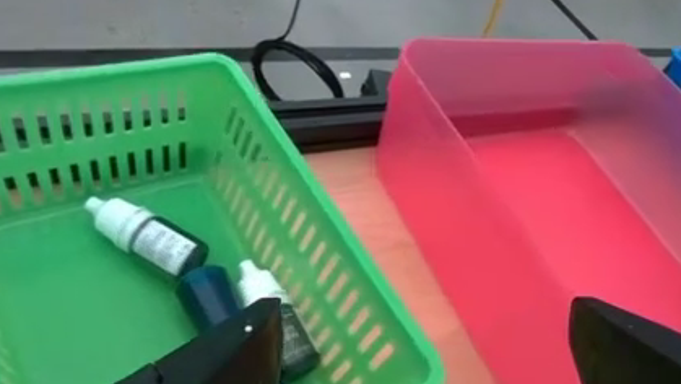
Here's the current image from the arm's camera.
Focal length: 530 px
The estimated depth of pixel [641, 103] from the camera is 0.321 m.
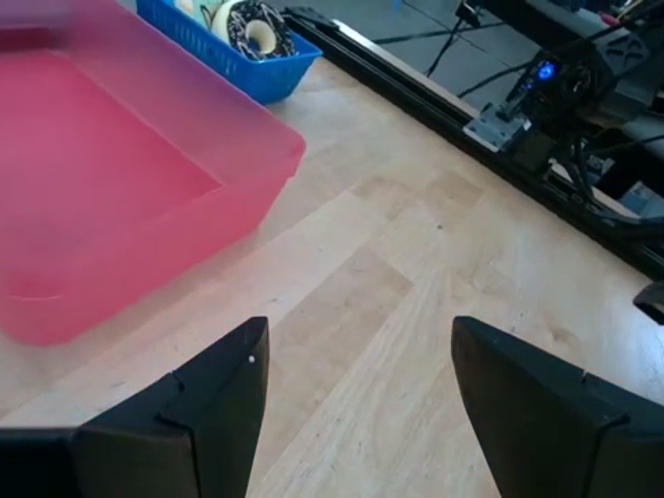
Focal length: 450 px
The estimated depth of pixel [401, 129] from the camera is 0.532 m.
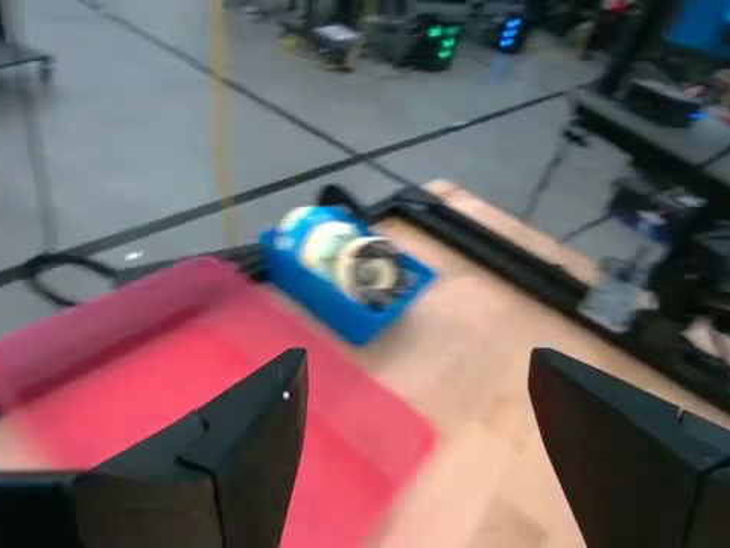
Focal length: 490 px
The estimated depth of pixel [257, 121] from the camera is 2.940 m.
